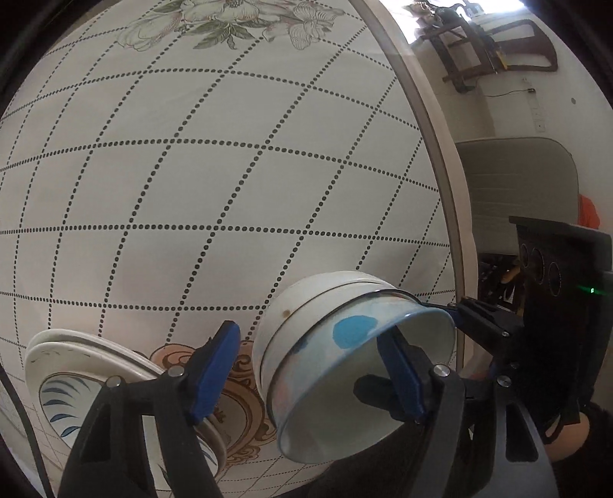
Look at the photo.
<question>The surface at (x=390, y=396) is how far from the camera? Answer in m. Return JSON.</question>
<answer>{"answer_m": 0.092}</answer>
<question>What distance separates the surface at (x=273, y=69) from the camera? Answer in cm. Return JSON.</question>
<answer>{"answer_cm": 12.7}</answer>
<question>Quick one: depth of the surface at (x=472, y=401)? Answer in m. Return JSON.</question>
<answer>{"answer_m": 0.064}</answer>
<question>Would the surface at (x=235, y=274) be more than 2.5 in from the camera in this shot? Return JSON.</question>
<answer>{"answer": true}</answer>
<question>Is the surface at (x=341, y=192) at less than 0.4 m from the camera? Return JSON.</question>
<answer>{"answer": true}</answer>
